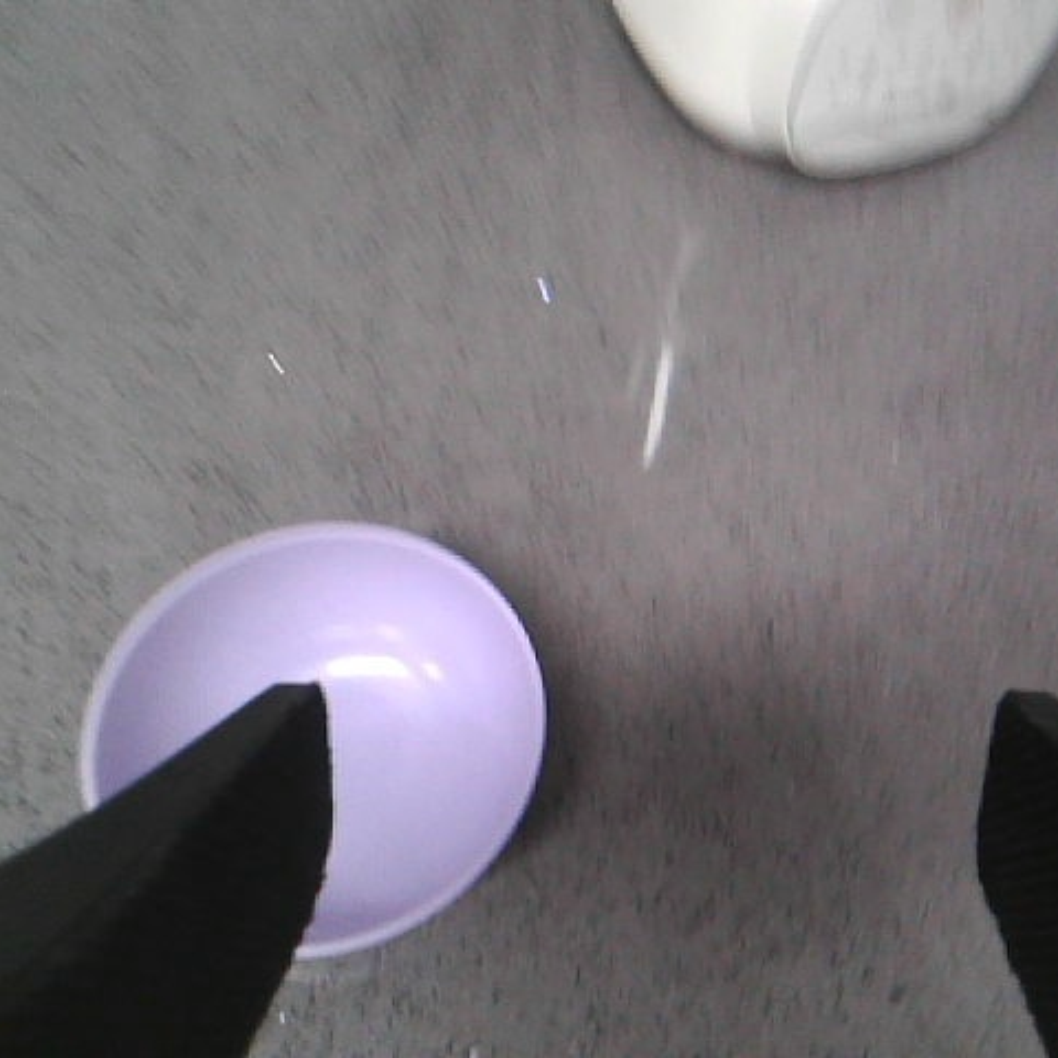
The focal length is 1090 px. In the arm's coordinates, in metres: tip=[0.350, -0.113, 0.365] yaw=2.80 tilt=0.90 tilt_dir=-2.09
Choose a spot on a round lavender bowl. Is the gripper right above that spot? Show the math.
Round lavender bowl: at (419, 655)
Spot straight below the gripper: (452, 1002)
Error right in the picture ~ -0.024 m
Error up in the picture ~ 0.110 m
Picture right, in the arm's axes = (cos(yaw), sin(yaw)) = (cos(2.80), sin(2.80)) = (-0.942, 0.335)
Picture up, in the arm's axes = (-sin(yaw), cos(yaw)) = (-0.335, -0.942)
Move = error right * picture right + error up * picture up = -0.024 * (-0.942, 0.335) + 0.110 * (-0.335, -0.942) = (-0.014, -0.112) m
Target = tip + move = (0.350, -0.113) + (-0.014, -0.112) = (0.336, -0.225) m
Distance to move = sqrt((-0.014)**2 + (-0.112)**2) = 0.113 m
Lined up (within 0.02 m)? 0.113 >= 0.02, so no
